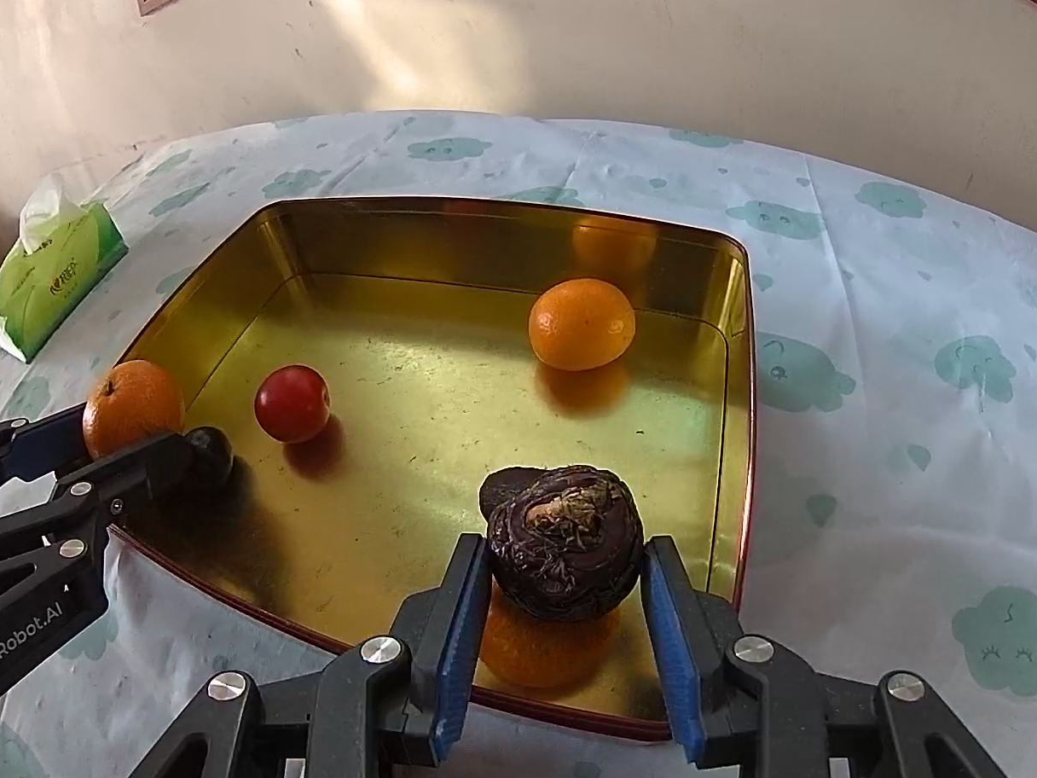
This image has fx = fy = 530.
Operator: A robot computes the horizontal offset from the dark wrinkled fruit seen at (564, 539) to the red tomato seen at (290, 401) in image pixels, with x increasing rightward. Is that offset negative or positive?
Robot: Negative.
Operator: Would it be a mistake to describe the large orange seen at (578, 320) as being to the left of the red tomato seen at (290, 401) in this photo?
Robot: Yes.
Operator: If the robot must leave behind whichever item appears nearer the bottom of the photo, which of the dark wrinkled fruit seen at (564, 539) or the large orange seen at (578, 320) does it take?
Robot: The large orange.
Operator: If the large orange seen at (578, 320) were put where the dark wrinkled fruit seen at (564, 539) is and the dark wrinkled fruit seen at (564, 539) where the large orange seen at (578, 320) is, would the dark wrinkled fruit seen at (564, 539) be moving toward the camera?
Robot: No.
